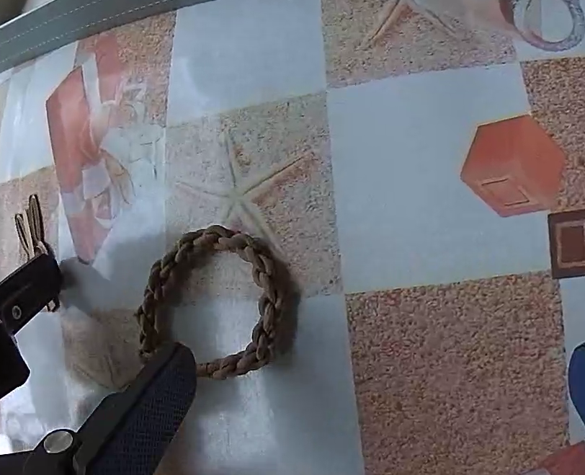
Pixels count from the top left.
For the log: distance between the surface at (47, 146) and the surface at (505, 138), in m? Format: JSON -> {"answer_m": 0.199}
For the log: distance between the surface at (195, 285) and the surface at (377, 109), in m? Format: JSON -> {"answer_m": 0.084}
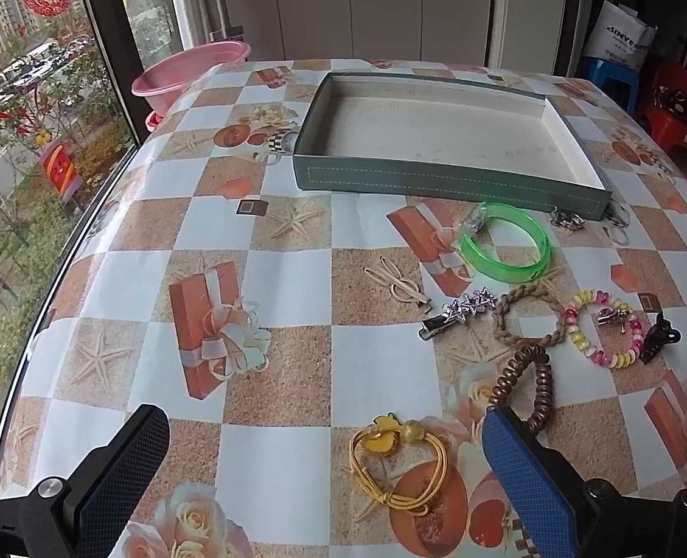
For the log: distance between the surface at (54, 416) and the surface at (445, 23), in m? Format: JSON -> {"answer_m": 1.697}
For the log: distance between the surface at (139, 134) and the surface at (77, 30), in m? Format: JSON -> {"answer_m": 0.477}
